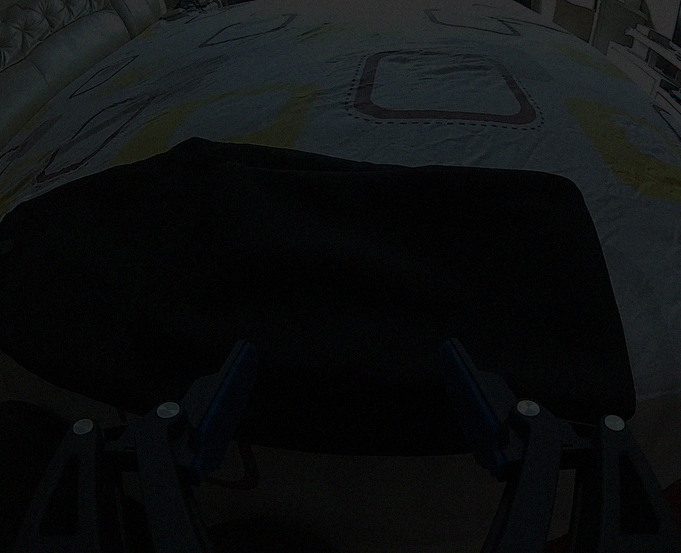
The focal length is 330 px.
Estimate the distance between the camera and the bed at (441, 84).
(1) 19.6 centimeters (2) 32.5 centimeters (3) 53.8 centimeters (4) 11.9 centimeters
(2)

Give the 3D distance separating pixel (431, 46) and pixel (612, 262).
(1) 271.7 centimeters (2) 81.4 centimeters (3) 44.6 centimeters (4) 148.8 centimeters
(3)

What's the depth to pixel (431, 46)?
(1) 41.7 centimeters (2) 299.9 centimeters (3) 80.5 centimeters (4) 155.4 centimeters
(1)

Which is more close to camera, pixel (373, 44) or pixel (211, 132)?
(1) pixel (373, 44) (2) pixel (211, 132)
(2)

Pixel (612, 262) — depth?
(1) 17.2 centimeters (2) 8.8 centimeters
(1)

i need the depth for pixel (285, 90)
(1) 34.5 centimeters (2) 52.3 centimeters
(1)

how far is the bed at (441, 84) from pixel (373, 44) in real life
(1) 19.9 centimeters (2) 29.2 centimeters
(1)

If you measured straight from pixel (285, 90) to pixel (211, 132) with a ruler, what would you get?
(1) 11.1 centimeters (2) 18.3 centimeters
(1)

